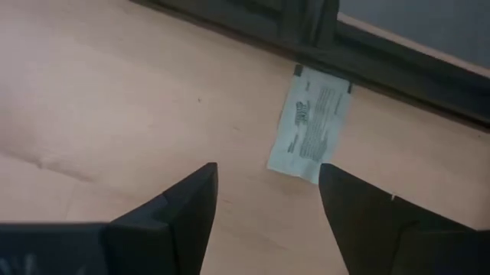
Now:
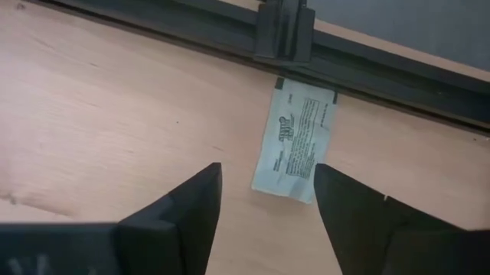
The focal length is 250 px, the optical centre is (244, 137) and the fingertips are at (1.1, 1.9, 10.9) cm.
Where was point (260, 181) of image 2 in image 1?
[275, 161]
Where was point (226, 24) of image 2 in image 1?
[253, 9]
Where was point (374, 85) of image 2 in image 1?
[389, 77]
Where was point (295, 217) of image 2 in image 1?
[306, 197]
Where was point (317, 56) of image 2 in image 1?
[338, 46]
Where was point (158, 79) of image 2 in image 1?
[183, 59]
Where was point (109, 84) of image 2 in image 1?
[137, 60]
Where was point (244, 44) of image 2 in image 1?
[268, 29]
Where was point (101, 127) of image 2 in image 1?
[126, 101]
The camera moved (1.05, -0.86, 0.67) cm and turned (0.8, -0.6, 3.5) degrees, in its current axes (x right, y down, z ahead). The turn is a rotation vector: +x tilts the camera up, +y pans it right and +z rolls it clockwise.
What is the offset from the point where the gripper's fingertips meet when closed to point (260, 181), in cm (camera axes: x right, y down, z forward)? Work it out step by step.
Match in image 1: (275, 161)
Lens distortion: small
Without the rotation = (275, 161) rotated by (-0.8, 0.6, -3.5) degrees = (279, 163)
Shift in x = 279 - 260 = 19 px
Pixels from centre = 279 - 244 = 35 px
Depth = (focal length * move right - pixels from centre * move ahead) / shift = (250 * 1.05 - 35 * 0.67) / 19 = (262.5 - 23.45) / 19 = 239.05 / 19 = 12.6 cm
Right of the camera = (x - centre x) * depth / focal length = (260 - 244) * 12.6 / 250 = 0.8 cm
Down from the camera = (y - centre y) * depth / focal length = (181 - 137) * 12.6 / 250 = 2.2 cm
From the fingertips = (right, down, depth) - fingertips = (0.8, 2.2, 12.6) - (1.1, 1.9, 10.9) = (-0.3, 0.3, 1.7) cm
Between the fingers? maybe
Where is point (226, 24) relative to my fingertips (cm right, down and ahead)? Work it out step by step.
Match in image 1: (253, 9)
Lens distortion: small
Without the rotation = (253, 9) rotated by (-0.8, 0.6, -3.5) degrees = (248, 13)
Shift in x = 248 - 226 = 22 px
Pixels from centre = 248 - 244 = 4 px
Depth = (focal length * move right - pixels from centre * move ahead) / shift = (250 * 1.05 - 4 * 0.67) / 22 = (262.5 - 2.68) / 22 = 259.82 / 22 = 11.8 cm
Right of the camera = (x - centre x) * depth / focal length = (226 - 244) * 11.8 / 250 = -0.8 cm
Down from the camera = (y - centre y) * depth / focal length = (24 - 137) * 11.8 / 250 = -5.3 cm
From the fingertips = (right, down, depth) - fingertips = (-0.8, -5.3, 11.8) - (1.1, 1.9, 10.9) = (-1.9, -7.2, 0.9) cm
Between the fingers? no
